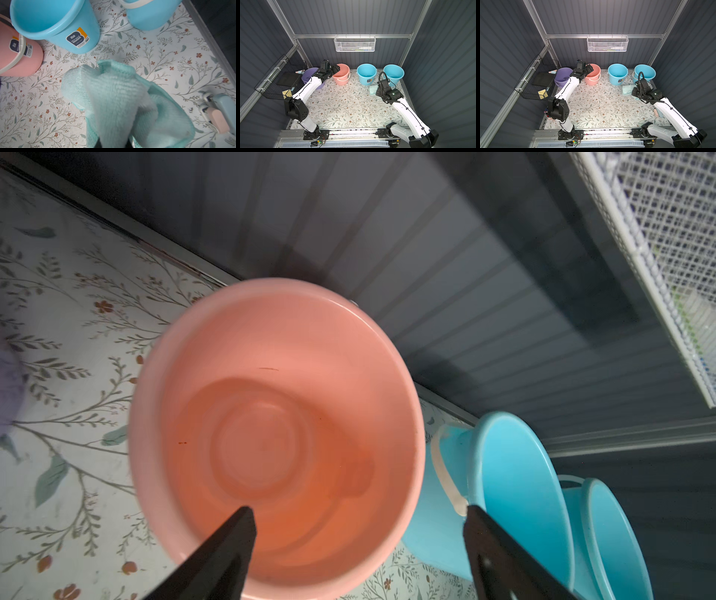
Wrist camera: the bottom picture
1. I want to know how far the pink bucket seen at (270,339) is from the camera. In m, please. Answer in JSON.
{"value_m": 0.258}
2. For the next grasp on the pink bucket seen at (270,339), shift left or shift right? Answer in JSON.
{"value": "left"}
